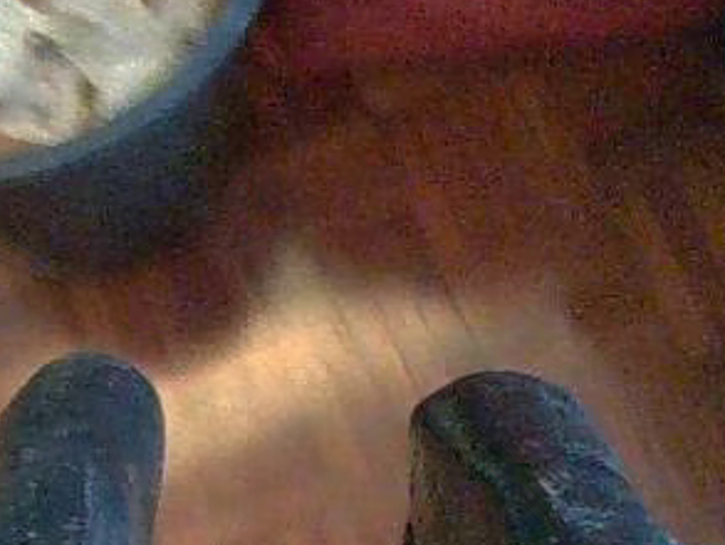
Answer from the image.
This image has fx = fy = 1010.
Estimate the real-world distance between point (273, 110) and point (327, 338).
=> 168 mm
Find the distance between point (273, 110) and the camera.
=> 718 mm
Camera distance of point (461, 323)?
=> 687 mm
